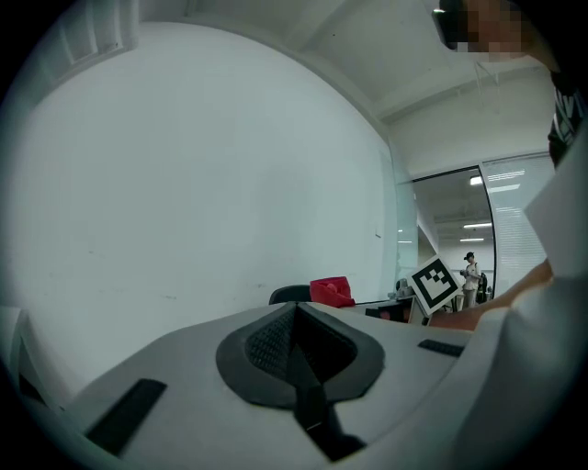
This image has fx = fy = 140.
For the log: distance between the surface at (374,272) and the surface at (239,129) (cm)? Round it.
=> about 106 centimeters
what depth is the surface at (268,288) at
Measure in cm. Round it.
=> about 45 centimeters
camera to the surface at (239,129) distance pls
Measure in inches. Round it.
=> about 17 inches
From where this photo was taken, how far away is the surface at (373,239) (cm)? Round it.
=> about 85 centimeters
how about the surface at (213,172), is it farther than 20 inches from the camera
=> no
